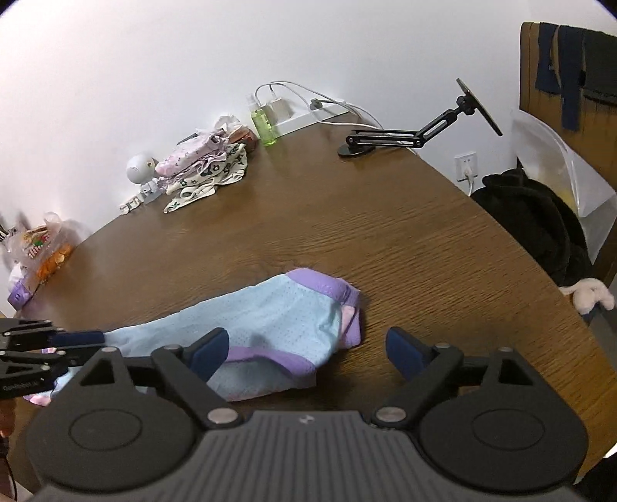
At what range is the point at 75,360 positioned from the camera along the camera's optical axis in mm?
166

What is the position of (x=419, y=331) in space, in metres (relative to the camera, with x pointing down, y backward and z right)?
(0.044, -0.171, 0.071)

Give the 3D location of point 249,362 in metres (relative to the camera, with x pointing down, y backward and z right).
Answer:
(0.054, -0.147, -0.032)

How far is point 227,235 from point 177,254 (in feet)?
0.286

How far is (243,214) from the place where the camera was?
0.385 m

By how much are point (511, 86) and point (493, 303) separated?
0.876 metres

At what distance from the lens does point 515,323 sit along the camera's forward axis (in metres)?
0.147

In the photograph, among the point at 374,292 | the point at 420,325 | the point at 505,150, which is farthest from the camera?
the point at 505,150

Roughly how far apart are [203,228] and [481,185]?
0.868m

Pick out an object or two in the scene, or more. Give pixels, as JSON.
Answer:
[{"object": "garment", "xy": [270, 316]}]

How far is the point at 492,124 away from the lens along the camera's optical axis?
0.286m

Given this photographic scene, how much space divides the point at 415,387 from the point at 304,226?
0.254 m

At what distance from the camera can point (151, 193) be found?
0.692 m

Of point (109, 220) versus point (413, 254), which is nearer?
point (413, 254)

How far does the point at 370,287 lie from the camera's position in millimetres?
214

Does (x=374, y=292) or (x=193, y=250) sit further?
(x=193, y=250)

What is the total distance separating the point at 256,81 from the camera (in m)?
0.597

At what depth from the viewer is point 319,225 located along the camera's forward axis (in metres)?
0.298
